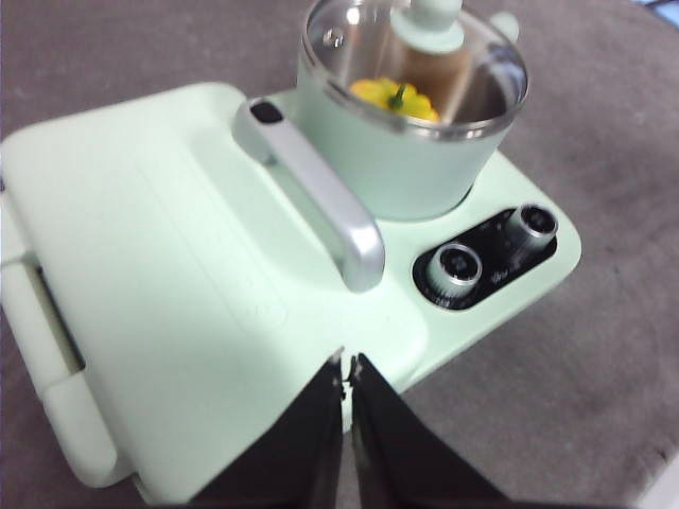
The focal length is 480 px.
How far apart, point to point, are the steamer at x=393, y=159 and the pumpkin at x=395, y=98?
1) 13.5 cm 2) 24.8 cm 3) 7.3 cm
3
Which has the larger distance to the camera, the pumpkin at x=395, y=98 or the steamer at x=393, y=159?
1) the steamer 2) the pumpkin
2
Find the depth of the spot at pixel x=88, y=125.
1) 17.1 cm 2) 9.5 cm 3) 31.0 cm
3
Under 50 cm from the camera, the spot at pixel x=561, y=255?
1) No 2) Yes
2
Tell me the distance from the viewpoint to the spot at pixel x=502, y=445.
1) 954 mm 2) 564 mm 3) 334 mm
3
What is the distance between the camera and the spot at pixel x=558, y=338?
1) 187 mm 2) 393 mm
2
